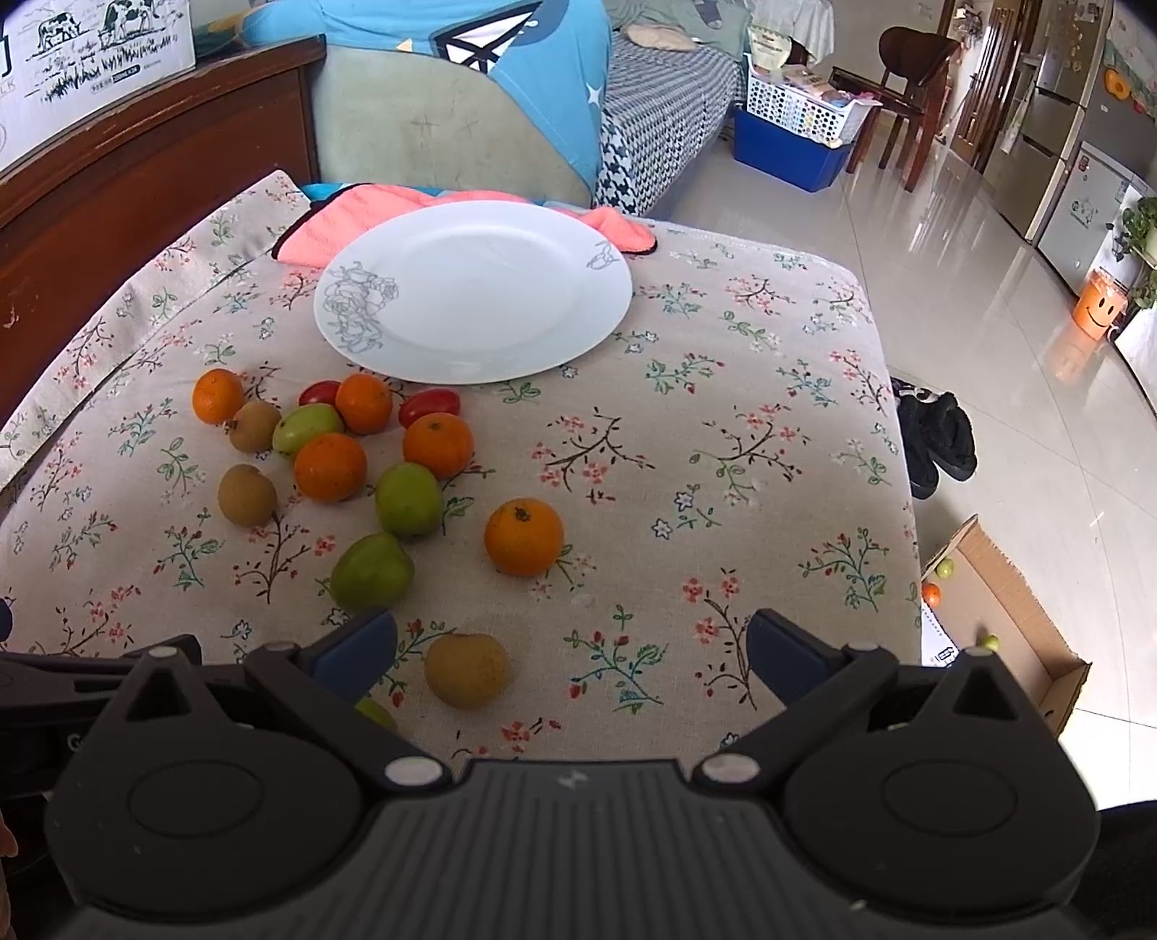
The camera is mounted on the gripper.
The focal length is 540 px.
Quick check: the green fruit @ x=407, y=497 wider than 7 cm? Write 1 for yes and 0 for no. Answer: 0
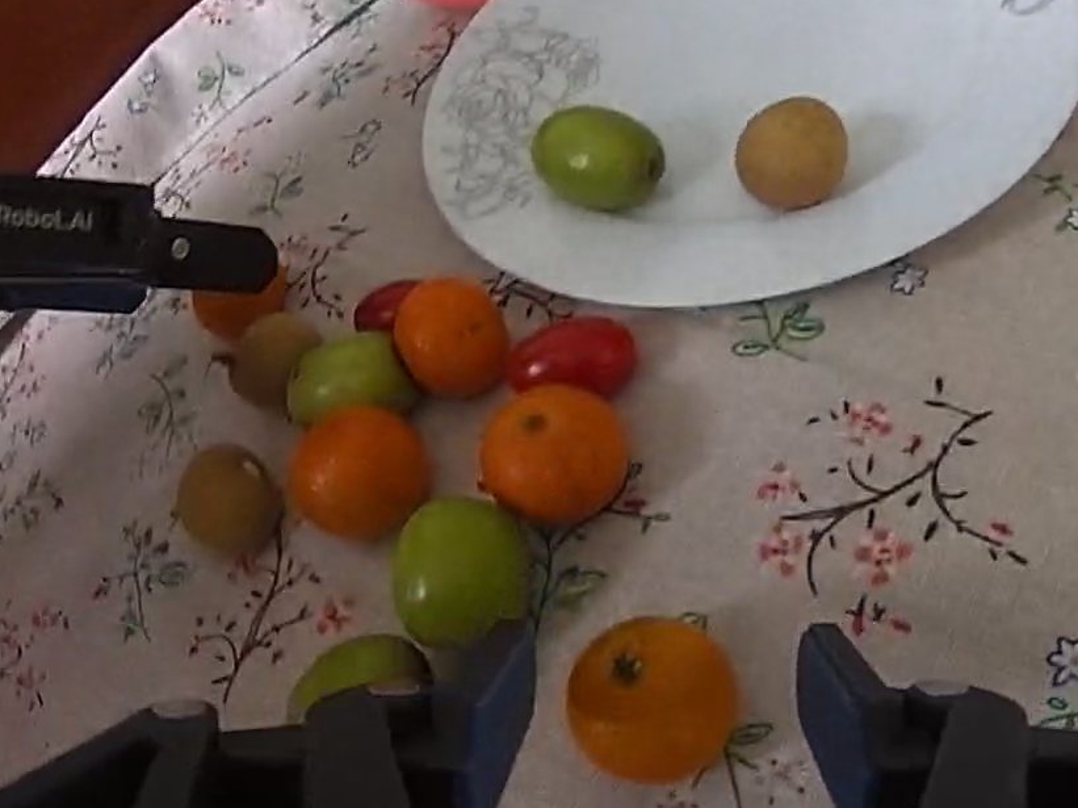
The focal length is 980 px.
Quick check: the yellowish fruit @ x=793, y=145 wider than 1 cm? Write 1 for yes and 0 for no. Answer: 1
